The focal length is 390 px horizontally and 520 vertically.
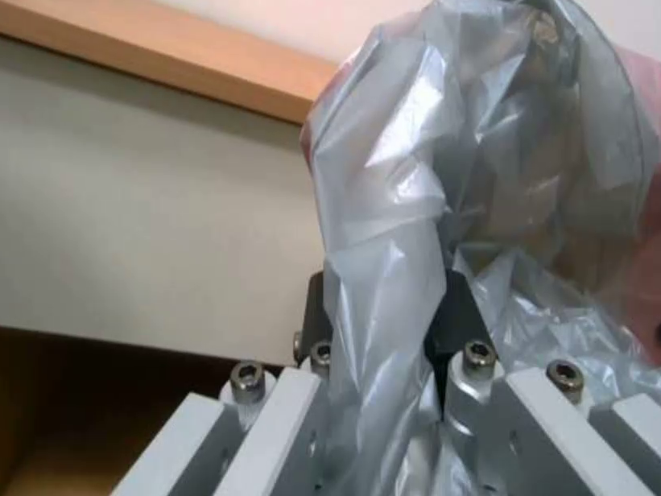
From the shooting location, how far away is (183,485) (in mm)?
72

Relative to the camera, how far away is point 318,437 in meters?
0.09

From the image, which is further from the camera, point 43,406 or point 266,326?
point 43,406

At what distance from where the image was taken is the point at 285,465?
2.79 inches

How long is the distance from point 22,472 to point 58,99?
0.36 meters

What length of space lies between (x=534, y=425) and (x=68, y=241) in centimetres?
27.9

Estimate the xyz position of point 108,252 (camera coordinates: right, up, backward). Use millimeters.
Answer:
(-146, -2, -264)

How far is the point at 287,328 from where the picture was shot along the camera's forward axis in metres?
0.30

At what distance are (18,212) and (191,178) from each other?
4.14 inches

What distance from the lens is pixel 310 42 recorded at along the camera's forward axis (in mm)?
547

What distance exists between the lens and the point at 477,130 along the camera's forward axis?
11.6 centimetres

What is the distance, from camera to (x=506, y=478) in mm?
84

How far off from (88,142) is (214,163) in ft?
0.24

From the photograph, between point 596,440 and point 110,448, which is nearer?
point 596,440

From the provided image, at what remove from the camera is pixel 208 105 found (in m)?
0.24

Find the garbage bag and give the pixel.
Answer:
(473,152)

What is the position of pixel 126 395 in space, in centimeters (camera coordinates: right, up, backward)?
(-27.2, -14.9, -53.3)

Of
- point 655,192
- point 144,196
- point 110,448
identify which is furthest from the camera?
point 110,448
